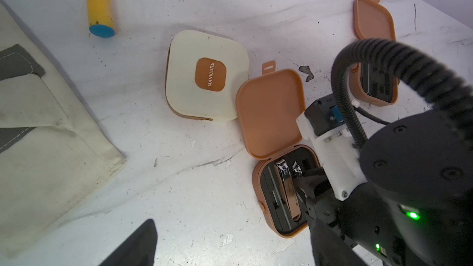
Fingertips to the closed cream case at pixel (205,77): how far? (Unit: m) About 0.186 m.
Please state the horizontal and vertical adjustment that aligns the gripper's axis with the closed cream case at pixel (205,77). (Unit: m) You'd move 0.041 m to the left and 0.032 m up.
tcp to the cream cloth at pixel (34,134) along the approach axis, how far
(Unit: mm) 110 mm or so.
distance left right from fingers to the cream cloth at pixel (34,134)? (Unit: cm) Roughly 21.6 cm to the left.
